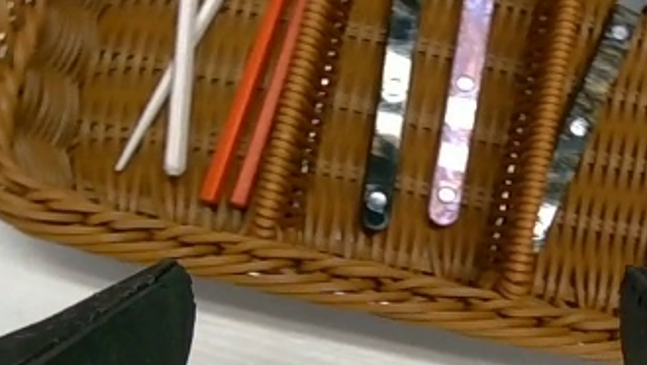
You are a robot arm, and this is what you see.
| required lateral move for the sorted forks at pixel (471, 14) | right |
| fingertip-to-wicker tray at pixel (24, 140) lateral offset (mm) | left by 133 |
| fingertip approach distance the sorted forks at pixel (471, 14) (mm) | 178 |
| forward distance from the fingertips along the gripper's pointing direction to the wicker tray at pixel (24, 140) (mm) | 96 |
